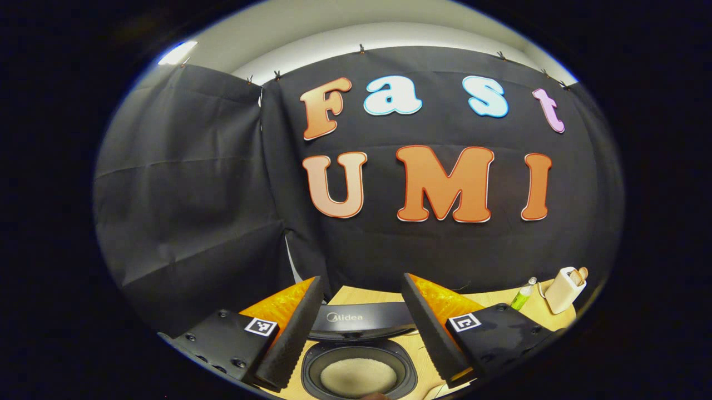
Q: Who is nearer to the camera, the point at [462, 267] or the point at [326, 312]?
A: the point at [326, 312]
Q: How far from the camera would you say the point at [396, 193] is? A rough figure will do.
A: 65 cm
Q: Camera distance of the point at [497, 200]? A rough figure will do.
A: 48 cm
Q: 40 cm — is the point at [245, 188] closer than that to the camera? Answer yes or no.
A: no
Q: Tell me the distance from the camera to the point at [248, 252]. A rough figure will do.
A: 71 cm
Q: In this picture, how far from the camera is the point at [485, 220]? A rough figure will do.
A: 51 cm
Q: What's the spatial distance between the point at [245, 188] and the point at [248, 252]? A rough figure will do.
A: 36 cm
